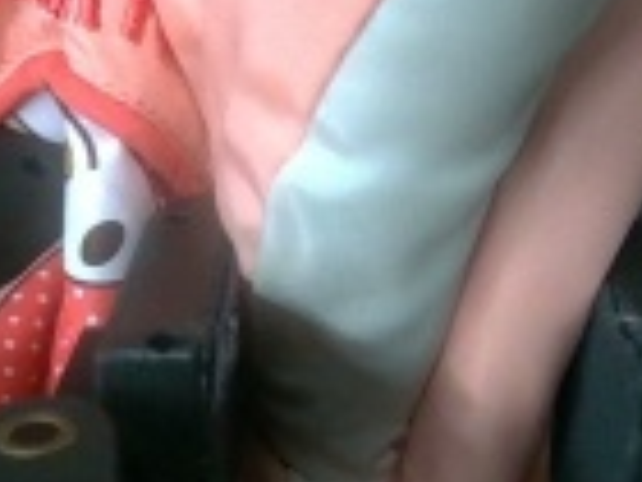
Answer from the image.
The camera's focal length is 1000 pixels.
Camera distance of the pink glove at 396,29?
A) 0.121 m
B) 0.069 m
B) 0.069 m
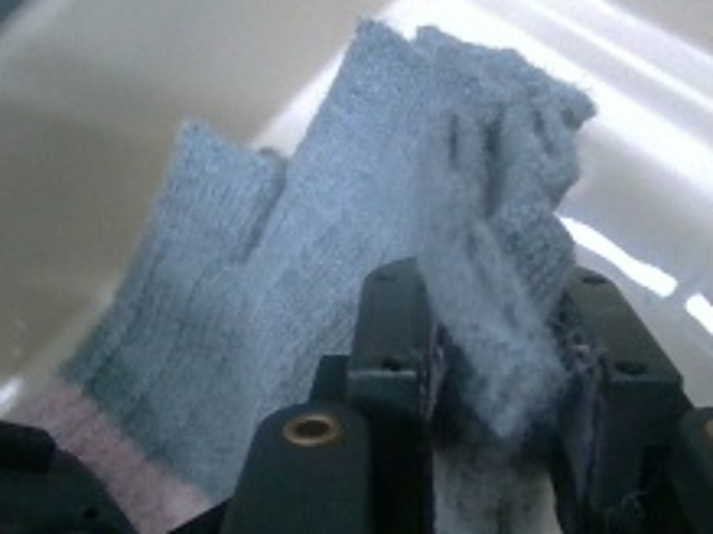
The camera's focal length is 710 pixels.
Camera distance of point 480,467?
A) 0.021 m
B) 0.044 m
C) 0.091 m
C) 0.091 m
